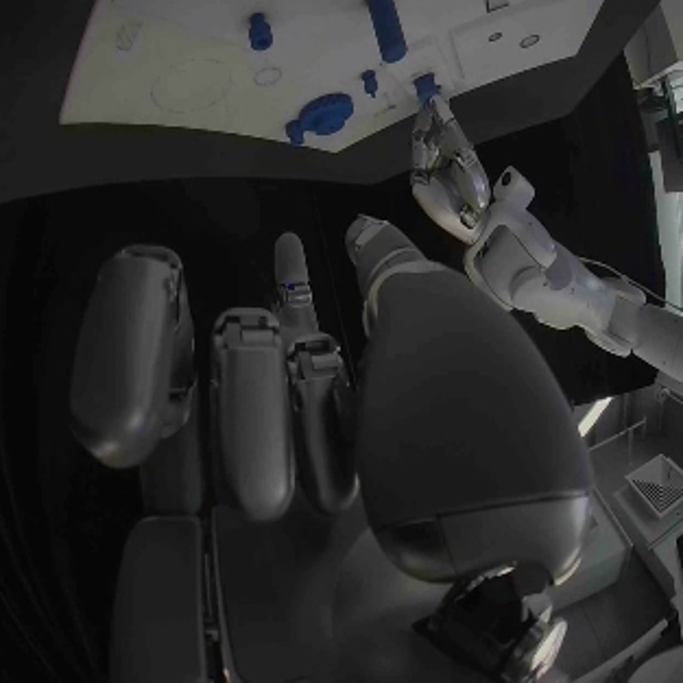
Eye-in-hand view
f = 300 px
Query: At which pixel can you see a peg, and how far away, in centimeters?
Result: (x=422, y=92), 25.6 cm
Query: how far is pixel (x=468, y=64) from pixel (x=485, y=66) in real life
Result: ~3.1 cm.
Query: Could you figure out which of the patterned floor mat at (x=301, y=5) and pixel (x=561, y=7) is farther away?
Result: The camera can't see the patterned floor mat from here.
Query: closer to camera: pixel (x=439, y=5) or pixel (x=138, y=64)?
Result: Pixel (x=138, y=64).
